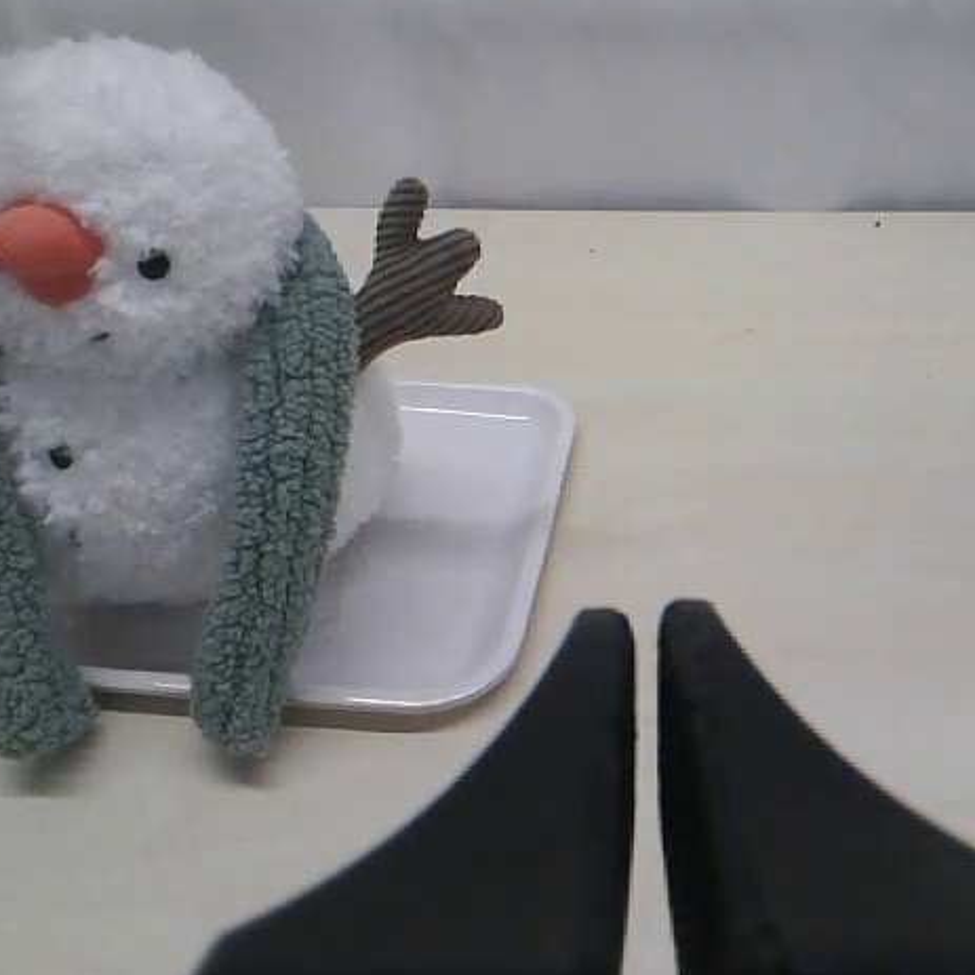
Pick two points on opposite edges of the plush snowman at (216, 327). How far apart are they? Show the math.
Real size ~ 20.1 cm
Endpoints: (216, 72), (216, 740)
Size in the image = 740 - 72 = 668 px
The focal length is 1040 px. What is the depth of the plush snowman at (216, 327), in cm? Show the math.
Depth = focal length * real size / size in the image = 1040 * 20.1 / 668 = 31.3 cm
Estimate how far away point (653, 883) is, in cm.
29.5
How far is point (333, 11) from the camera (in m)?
0.642
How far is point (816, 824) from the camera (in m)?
0.070
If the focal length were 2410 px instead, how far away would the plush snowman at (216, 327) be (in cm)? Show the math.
Depth = focal length * real size / size in the image = 2410 * 20.1 / 668 = 72.5 cm
